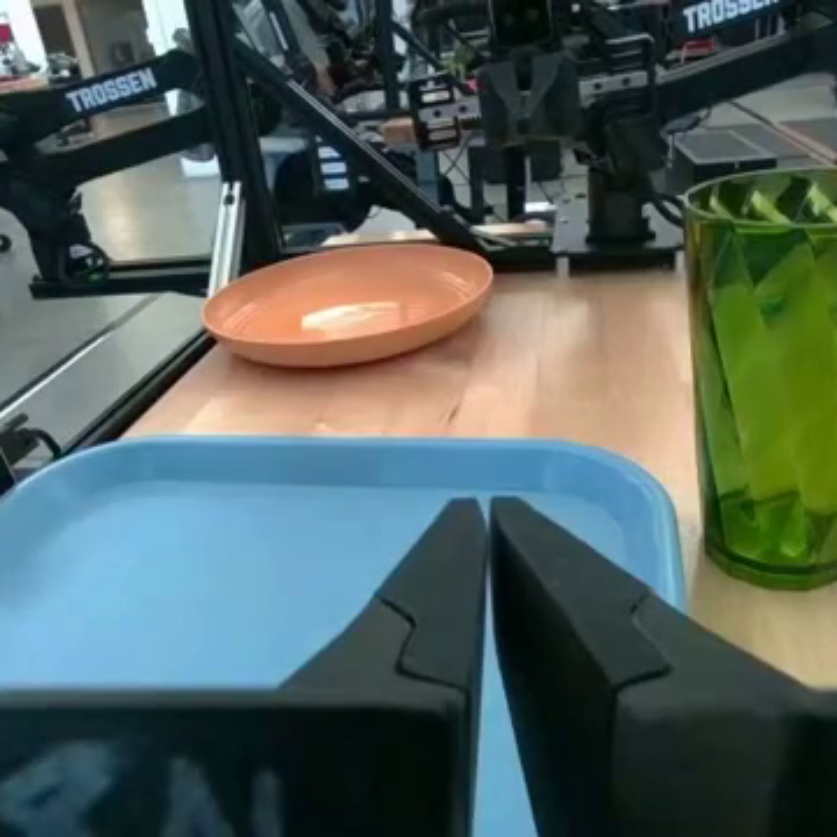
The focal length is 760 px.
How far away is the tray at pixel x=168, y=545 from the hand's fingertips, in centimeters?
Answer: Around 32.2 cm
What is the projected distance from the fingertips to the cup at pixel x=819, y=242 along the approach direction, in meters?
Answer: Around 0.157 m
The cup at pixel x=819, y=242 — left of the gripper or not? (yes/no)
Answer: No
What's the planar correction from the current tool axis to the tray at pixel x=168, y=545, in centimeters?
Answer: 14.0 cm to the left, 14.5 cm down
